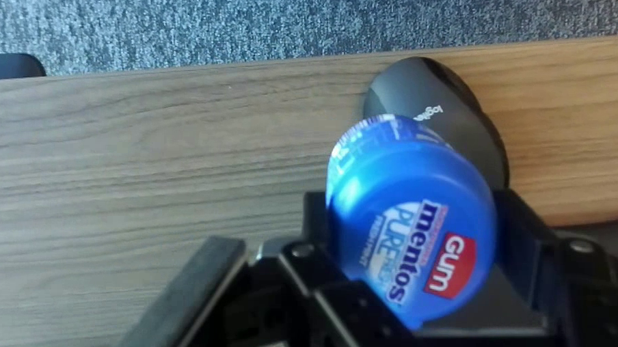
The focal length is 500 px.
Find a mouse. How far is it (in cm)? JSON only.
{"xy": [410, 87], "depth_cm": 28.2}
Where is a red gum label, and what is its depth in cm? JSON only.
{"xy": [452, 266], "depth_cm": 15.1}
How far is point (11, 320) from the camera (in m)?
0.345
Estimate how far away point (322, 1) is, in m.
1.014
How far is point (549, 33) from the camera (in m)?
1.012
